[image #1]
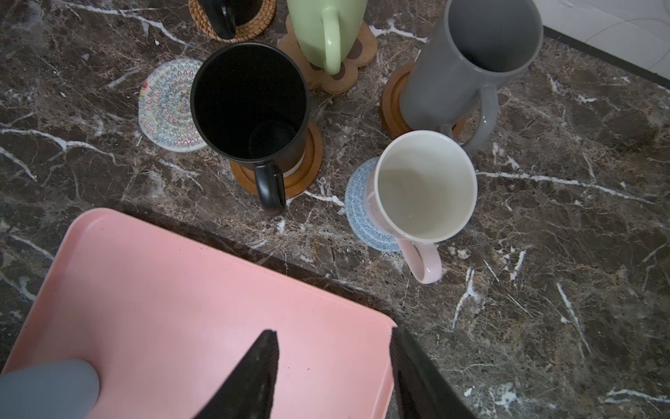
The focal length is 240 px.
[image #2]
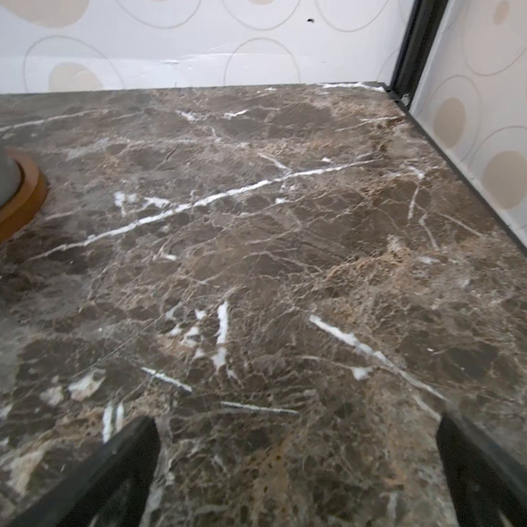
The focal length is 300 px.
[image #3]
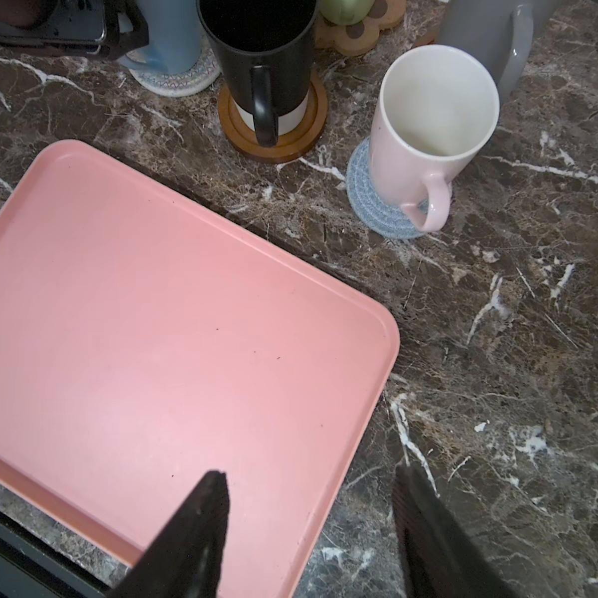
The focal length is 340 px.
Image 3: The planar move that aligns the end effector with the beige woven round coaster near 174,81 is 0.135 m to the left and 0.118 m up.
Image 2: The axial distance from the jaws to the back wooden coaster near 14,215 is 0.132 m.
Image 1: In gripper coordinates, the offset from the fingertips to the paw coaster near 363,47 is 0.040 m to the right, 0.124 m up and 0.292 m forward.
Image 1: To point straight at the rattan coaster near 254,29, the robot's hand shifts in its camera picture up.
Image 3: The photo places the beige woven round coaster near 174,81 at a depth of 0.341 m.
